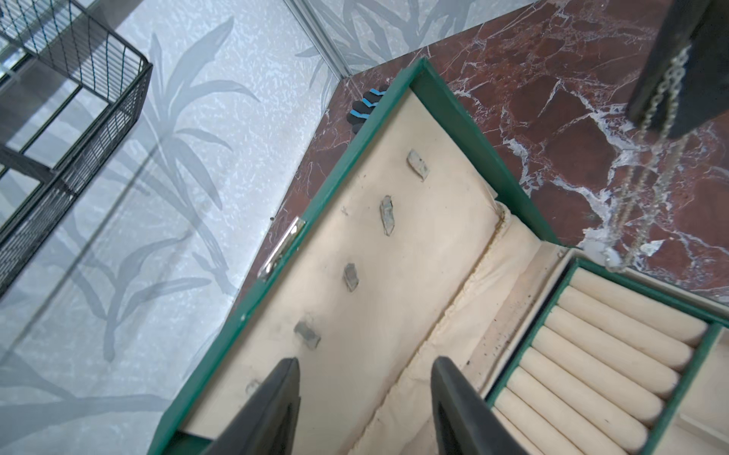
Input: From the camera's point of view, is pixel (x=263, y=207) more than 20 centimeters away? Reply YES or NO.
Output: YES
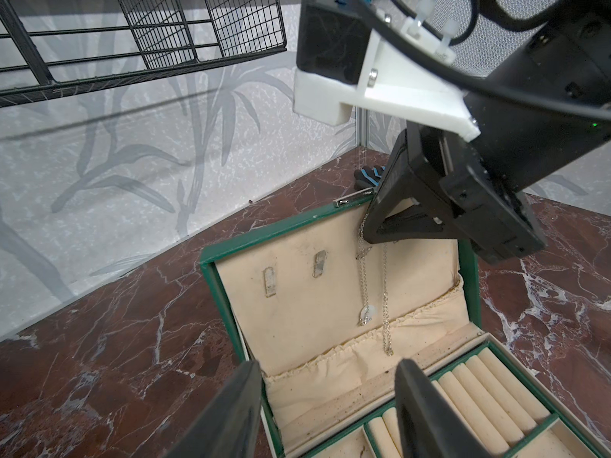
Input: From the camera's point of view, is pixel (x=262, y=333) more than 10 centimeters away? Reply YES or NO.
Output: YES
